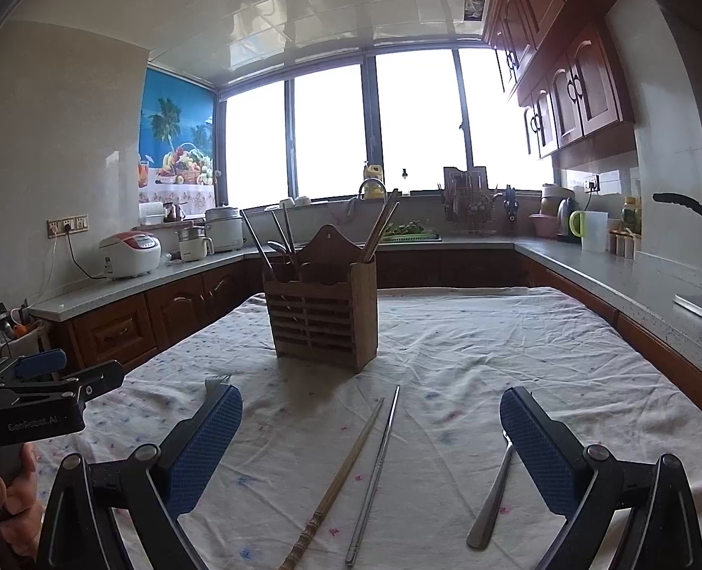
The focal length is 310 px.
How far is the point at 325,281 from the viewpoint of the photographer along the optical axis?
422mm

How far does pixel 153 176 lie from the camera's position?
170.6 centimetres

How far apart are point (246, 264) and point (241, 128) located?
4.717ft

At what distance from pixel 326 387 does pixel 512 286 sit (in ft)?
4.068

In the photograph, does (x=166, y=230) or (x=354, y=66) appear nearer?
(x=166, y=230)

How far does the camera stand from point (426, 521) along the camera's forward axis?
158 mm

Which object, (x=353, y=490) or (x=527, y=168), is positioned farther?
(x=527, y=168)

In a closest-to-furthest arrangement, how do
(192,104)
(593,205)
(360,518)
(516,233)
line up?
(360,518) < (593,205) < (516,233) < (192,104)

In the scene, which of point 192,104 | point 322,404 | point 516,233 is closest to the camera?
point 322,404

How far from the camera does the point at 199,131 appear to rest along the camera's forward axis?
211.5 centimetres

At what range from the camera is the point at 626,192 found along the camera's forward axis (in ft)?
3.084

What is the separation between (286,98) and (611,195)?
92.83 inches

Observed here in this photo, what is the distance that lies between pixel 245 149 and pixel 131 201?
1.192m

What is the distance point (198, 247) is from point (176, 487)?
1753 millimetres

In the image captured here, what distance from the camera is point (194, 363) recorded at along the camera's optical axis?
43.0 centimetres

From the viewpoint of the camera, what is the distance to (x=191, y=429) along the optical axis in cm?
7.7

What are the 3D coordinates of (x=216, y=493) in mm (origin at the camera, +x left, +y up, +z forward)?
(111, -164, 190)

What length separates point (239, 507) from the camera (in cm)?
17.8

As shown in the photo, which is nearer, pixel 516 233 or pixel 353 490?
pixel 353 490

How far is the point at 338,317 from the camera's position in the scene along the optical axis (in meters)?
0.381

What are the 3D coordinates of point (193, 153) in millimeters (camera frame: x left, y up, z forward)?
(1262, 1049, 2086)

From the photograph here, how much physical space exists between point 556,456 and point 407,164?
7.206 ft

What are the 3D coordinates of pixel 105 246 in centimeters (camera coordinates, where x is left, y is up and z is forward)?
(117.4, 19.4, 113.2)
